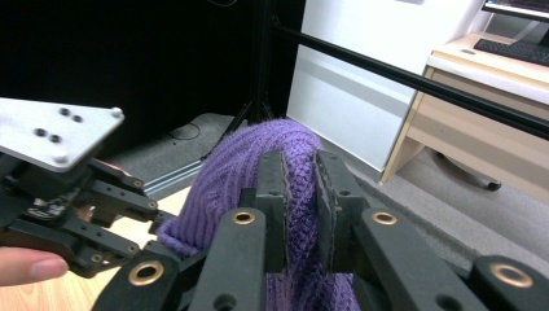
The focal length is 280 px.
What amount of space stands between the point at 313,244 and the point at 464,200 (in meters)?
1.70

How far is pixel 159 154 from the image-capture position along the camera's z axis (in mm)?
1579

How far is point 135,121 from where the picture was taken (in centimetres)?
142.6

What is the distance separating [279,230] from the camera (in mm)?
79

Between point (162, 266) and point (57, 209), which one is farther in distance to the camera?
point (57, 209)

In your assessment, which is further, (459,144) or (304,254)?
(459,144)

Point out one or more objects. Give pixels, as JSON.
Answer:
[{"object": "knit", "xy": [220, 188]}]

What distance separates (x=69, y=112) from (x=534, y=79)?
126.4cm

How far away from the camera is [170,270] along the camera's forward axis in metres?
0.06

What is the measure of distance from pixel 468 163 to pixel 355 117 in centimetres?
55.0

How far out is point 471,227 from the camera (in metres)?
1.32

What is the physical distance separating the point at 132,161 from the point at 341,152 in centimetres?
116.3

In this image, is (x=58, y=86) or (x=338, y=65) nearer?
(x=58, y=86)

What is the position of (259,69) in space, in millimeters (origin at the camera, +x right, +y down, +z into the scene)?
(-67, -422, 1364)

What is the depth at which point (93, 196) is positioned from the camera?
207mm

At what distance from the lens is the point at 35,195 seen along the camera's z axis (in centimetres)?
16.3

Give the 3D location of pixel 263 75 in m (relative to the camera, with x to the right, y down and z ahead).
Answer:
(-0.049, -0.400, 1.399)

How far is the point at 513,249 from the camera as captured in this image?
123.8 centimetres
